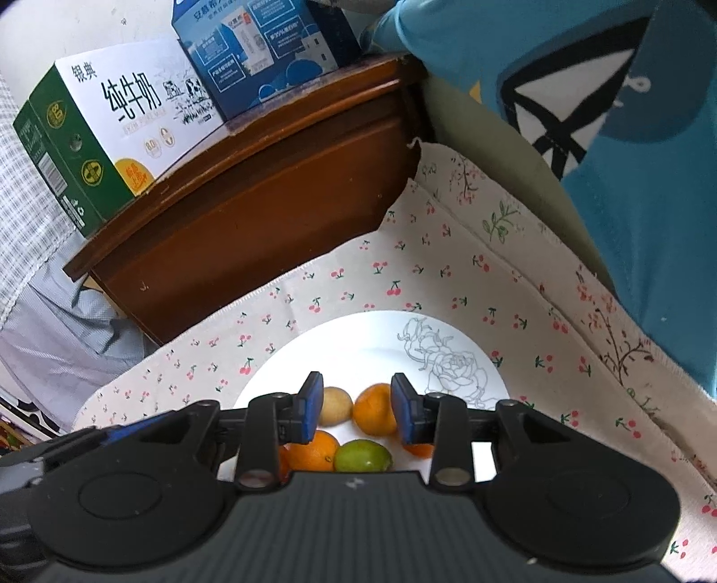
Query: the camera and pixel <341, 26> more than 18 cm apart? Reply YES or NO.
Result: YES
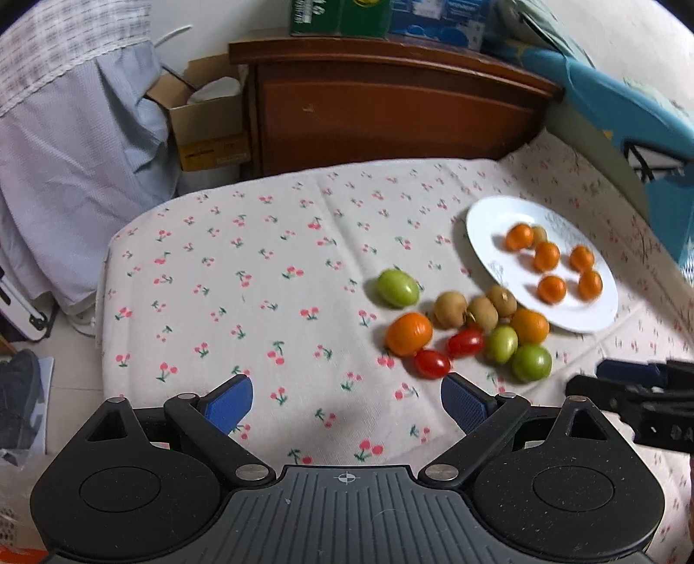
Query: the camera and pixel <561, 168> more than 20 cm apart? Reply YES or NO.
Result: YES
